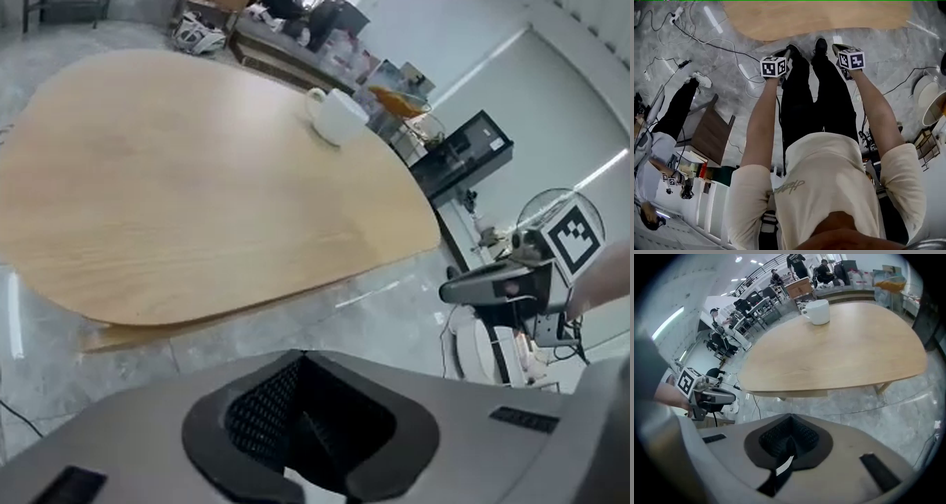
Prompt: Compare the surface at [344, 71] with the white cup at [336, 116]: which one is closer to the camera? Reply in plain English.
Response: The white cup at [336, 116] is closer to the camera.

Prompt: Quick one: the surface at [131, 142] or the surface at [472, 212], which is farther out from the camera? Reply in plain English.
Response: The surface at [472, 212], by depth.

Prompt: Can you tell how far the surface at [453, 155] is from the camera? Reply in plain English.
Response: Its depth is about 1.52 metres.

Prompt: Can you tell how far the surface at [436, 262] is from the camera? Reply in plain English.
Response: 1.82 metres, roughly.

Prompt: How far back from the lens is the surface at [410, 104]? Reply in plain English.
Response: Approximately 1.62 metres.

